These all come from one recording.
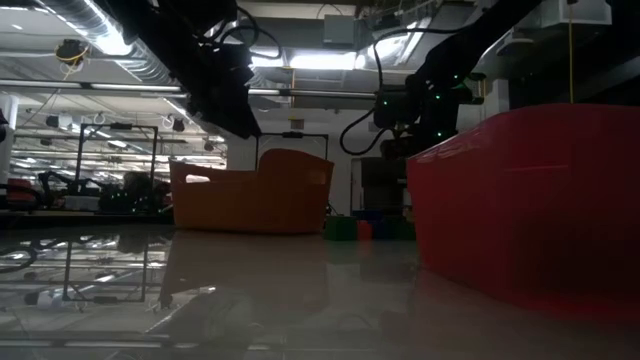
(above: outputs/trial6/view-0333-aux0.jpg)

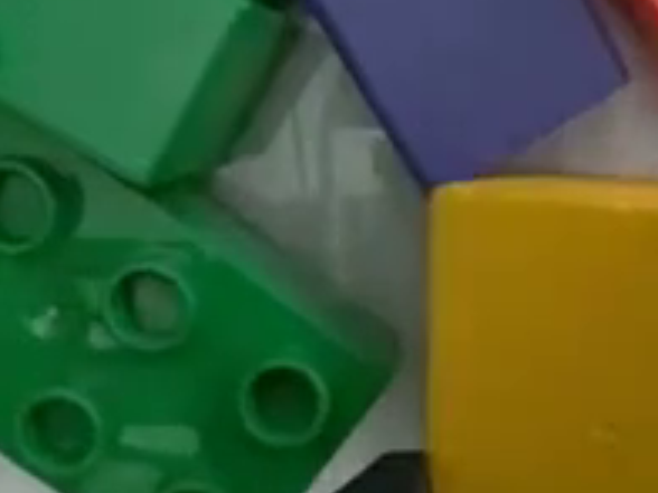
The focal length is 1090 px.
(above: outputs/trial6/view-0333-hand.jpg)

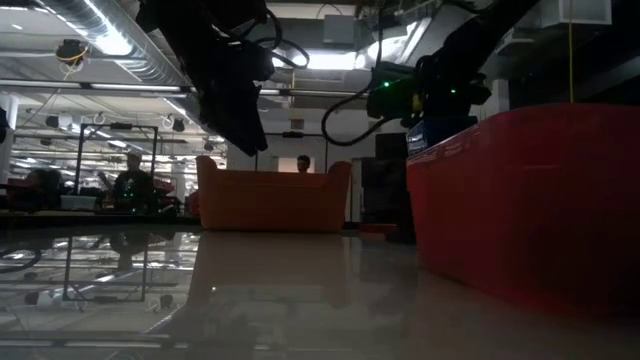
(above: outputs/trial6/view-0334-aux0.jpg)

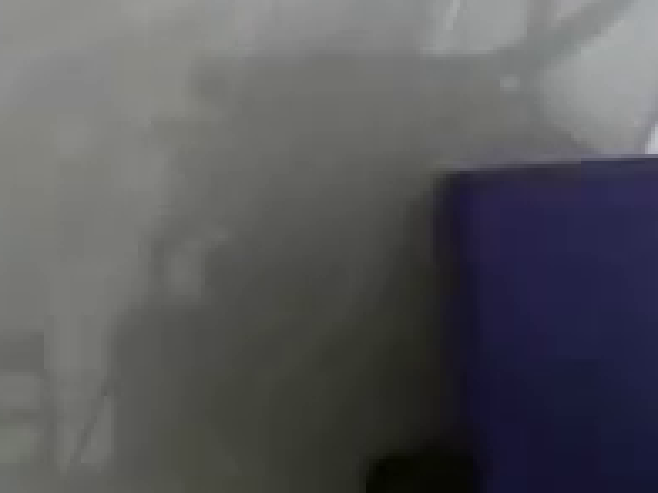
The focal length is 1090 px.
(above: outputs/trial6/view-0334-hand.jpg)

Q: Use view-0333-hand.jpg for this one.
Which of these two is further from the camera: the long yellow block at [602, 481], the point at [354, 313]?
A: The point at [354, 313].
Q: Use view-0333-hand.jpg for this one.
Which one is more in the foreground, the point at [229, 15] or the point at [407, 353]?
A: The point at [229, 15].
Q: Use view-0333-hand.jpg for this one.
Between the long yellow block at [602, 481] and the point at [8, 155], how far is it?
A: 6.3 cm.
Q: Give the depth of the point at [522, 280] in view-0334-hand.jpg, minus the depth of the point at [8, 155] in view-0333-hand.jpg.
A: -2.0 cm.
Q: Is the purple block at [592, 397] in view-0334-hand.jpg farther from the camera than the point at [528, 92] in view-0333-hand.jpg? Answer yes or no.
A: No.
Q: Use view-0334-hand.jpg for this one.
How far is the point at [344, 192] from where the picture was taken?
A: 10.3 cm.
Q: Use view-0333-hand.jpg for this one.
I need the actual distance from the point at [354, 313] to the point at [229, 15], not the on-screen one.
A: 3.8 cm.
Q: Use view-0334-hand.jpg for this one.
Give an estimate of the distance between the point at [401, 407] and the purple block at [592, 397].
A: 2.2 cm.
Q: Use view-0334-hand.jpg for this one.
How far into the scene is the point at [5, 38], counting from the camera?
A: 10.2 cm.
